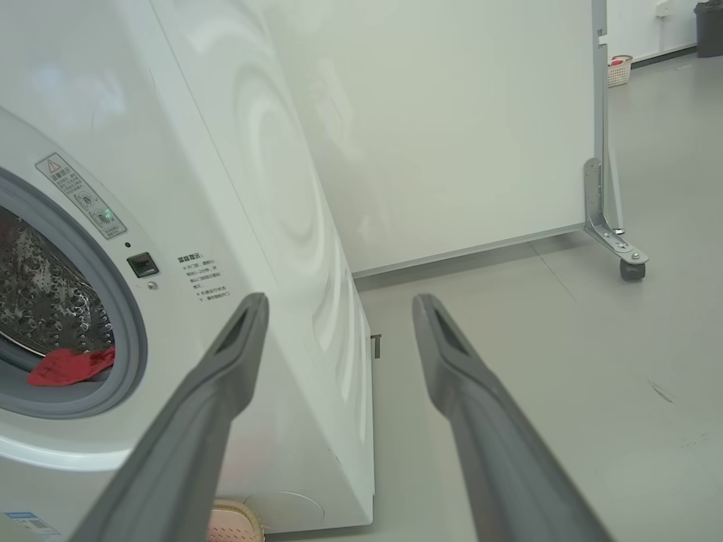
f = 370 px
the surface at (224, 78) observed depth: 369mm.
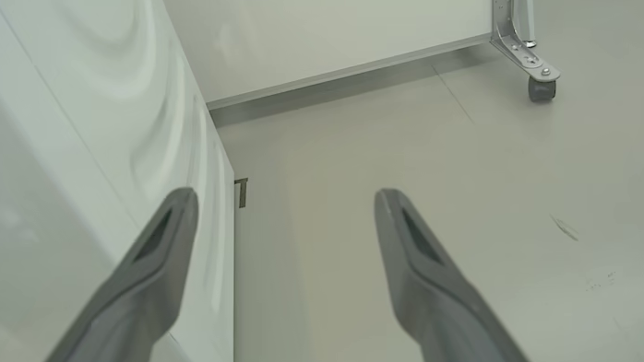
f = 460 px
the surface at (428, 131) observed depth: 880mm.
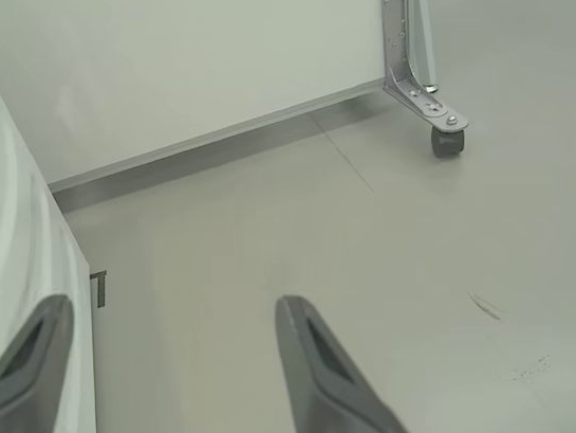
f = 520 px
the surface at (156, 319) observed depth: 695mm.
